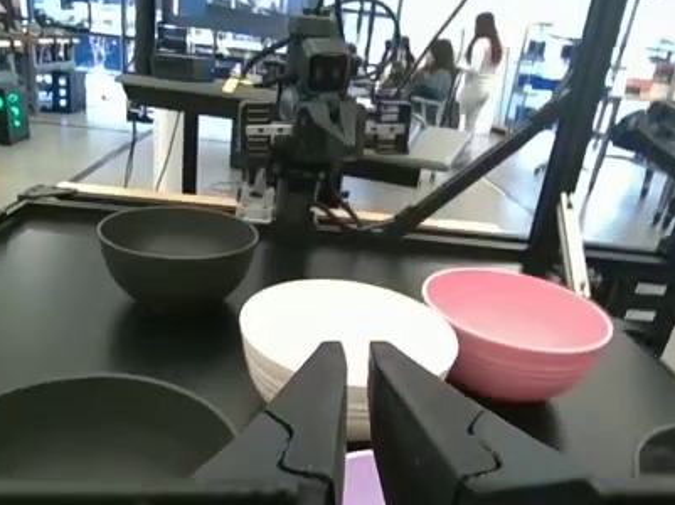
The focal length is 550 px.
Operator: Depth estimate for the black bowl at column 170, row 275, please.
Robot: 467 millimeters.
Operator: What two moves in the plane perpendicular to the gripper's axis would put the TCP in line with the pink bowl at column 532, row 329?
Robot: Right: 195 millimeters and down: 161 millimeters.
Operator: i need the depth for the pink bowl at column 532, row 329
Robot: 498 millimeters.
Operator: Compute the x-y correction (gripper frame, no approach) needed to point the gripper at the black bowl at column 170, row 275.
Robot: Left: 128 millimeters and down: 105 millimeters.
